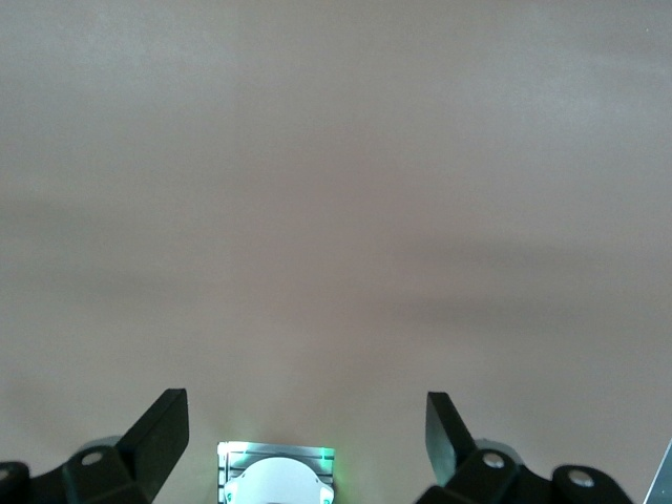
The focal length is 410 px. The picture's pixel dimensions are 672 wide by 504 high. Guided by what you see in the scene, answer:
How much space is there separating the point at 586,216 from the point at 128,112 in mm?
639

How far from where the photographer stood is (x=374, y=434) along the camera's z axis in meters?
0.671

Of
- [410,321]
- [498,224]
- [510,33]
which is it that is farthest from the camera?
[410,321]

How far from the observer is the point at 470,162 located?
1.801 ft

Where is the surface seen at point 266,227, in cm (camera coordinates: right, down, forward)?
(-10.1, -3.7, 56.7)

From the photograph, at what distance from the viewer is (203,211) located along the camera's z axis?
1.832 feet

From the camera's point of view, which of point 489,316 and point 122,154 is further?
point 489,316

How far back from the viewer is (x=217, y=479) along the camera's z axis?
0.692 meters

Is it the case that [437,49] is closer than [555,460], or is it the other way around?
[437,49]

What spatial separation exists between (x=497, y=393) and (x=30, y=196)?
747 millimetres

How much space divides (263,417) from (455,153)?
500 millimetres

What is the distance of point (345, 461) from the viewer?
0.686 meters

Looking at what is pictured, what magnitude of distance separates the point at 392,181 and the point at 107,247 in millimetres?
409

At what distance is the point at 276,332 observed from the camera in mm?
614

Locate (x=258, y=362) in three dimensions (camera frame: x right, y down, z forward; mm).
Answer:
(-123, 169, 628)

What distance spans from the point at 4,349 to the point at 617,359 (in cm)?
95.1

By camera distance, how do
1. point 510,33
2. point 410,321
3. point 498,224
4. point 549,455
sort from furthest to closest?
point 549,455 > point 410,321 > point 498,224 > point 510,33

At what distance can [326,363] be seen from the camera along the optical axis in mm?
631

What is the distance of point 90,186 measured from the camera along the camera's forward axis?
545mm

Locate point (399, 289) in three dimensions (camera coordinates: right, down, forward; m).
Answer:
(0.089, 0.052, 0.599)

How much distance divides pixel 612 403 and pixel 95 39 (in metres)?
0.926

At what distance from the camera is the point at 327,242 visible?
1.888 feet

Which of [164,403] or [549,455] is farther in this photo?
[549,455]
